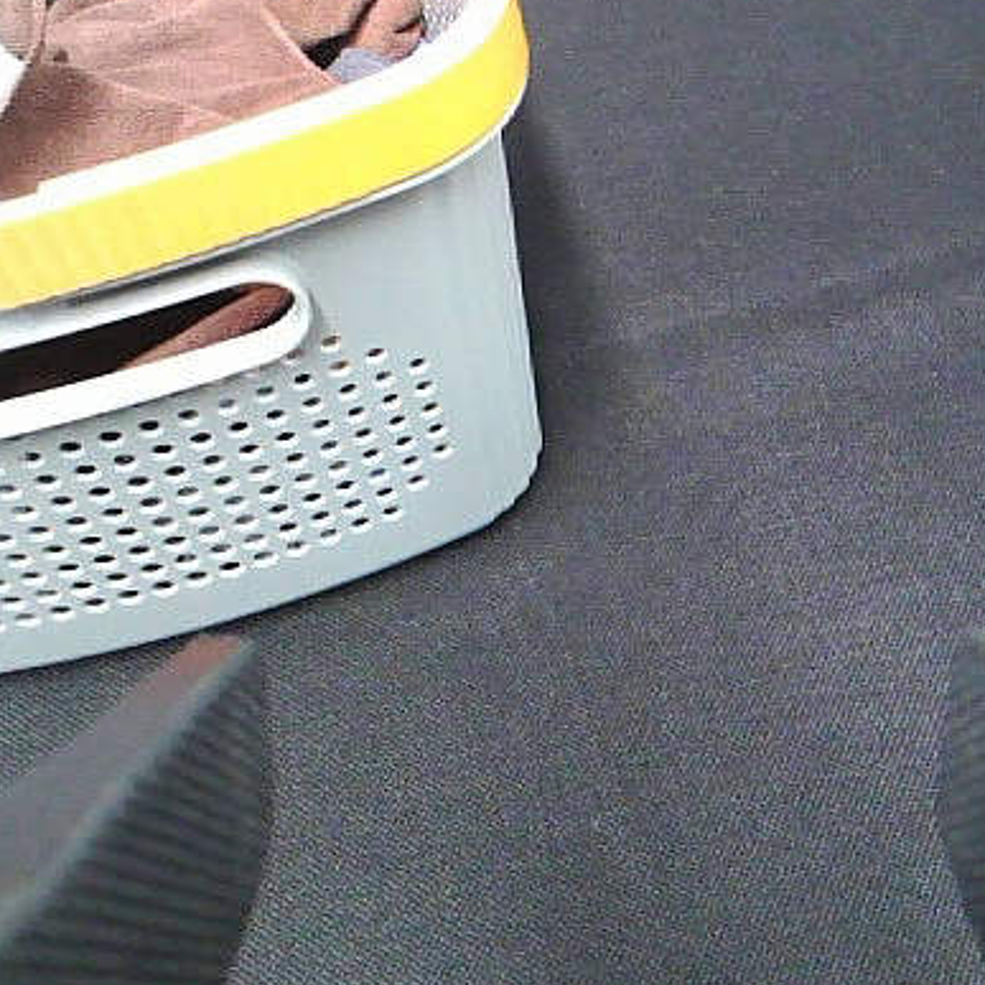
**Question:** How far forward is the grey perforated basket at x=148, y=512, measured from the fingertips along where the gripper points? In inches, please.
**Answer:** 8.8

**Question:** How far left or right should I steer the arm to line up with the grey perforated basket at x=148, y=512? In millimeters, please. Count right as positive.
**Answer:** -125

